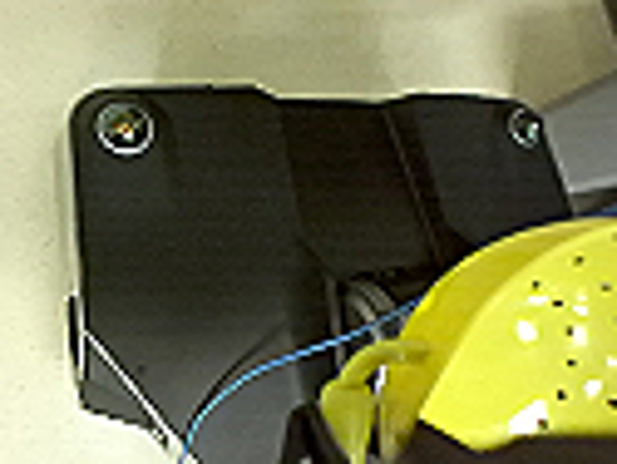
Operator: quick q: the spot at (170, 343) under 6.8 inches from the cam? Write 1 for yes and 0 for no.
Robot: 0
Operator: quick q: the pale yellow speckled bowl at (565, 333) under 10 inches from the cam? Write 1 for yes and 0 for no.
Robot: 1
Operator: quick q: the spot at (412, 81) under 16 inches from the cam? Write 1 for yes and 0 for no.
Robot: 0
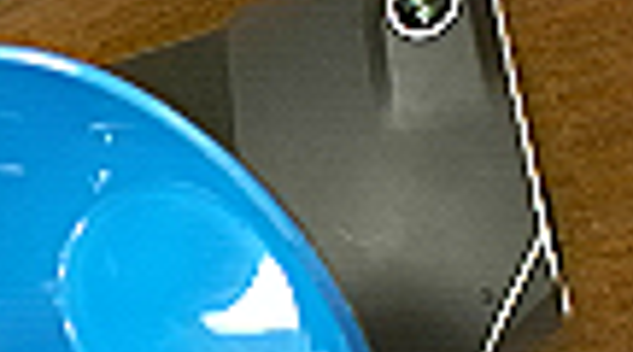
Operator: quick q: the spot at (424, 120) under 10 inches from the cam? Write 1 for yes and 0 for no.
Robot: 0
Operator: quick q: the spot at (137, 102) under 8 inches from the cam? Write 1 for yes and 0 for no.
Robot: 1
Operator: quick q: the blue bowl at (79, 278) under 3 inches from the cam? Write 1 for yes and 0 for no.
Robot: 0
